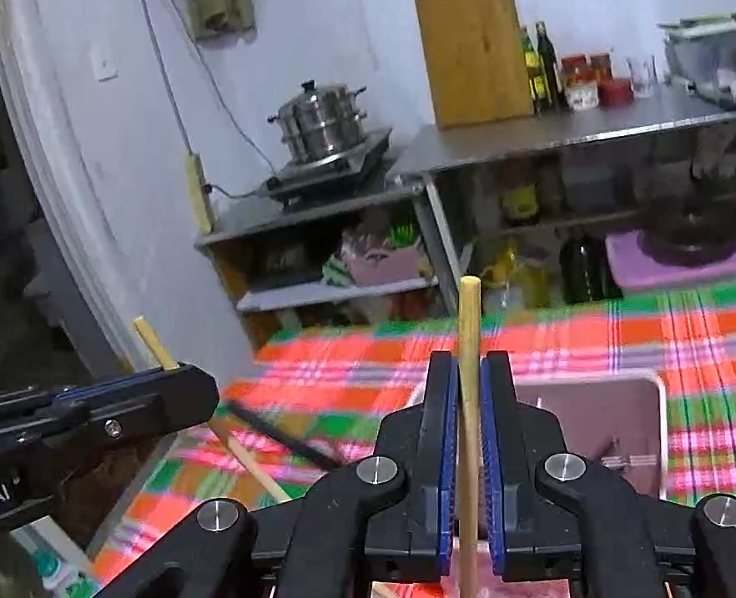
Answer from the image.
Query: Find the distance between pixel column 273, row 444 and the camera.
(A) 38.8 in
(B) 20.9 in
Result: B
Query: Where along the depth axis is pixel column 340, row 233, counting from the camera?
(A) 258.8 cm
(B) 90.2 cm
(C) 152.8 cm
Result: C
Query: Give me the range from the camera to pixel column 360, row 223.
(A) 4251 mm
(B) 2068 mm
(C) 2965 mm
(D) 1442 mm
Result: D
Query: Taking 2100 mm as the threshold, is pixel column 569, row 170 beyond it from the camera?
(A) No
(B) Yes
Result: A
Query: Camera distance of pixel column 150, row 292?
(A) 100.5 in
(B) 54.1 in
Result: B
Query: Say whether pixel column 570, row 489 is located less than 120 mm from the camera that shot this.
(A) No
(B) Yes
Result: B
